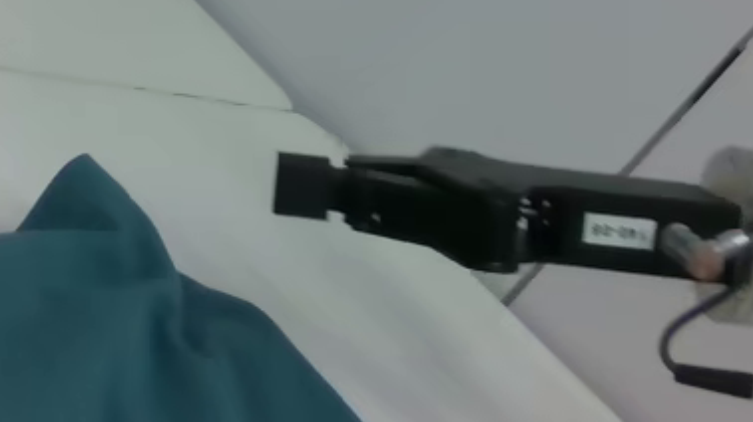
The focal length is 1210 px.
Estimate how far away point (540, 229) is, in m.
0.437
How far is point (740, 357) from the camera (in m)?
0.731
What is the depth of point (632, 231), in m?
0.434
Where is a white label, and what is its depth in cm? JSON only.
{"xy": [602, 229], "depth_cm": 43.4}
